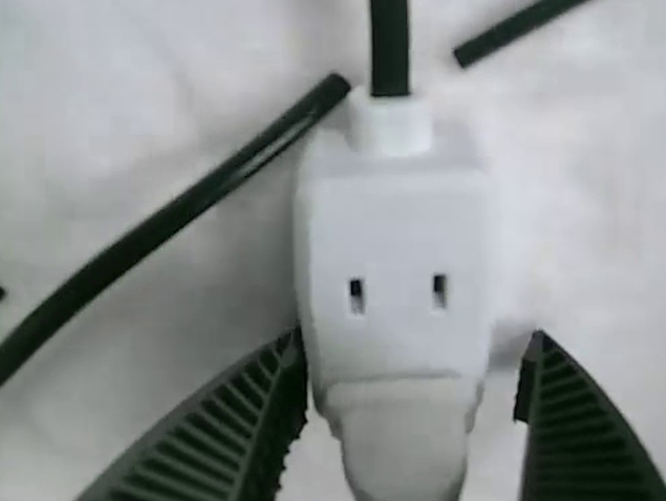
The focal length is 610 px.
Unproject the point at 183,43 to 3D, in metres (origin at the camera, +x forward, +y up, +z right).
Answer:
(0.110, 0.038, -0.027)

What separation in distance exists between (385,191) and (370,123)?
11 mm

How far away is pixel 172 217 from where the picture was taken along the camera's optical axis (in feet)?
0.384

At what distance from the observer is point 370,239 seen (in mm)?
100

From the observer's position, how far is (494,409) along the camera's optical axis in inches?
6.39

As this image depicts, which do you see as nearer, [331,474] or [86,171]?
[86,171]

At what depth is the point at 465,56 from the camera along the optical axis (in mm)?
110

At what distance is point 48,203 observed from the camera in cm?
12.7

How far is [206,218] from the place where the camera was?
127 millimetres

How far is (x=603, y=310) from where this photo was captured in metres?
0.145

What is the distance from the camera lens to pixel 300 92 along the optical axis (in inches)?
4.56

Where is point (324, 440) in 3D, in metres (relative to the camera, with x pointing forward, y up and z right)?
(0.163, -0.050, -0.002)

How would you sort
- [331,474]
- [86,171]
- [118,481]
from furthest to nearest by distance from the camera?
[331,474] → [86,171] → [118,481]

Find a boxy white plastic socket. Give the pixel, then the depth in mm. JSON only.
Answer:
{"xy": [393, 255], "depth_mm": 101}

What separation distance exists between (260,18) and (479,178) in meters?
0.049

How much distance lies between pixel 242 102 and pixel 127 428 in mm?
94

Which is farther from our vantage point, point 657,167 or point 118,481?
point 657,167
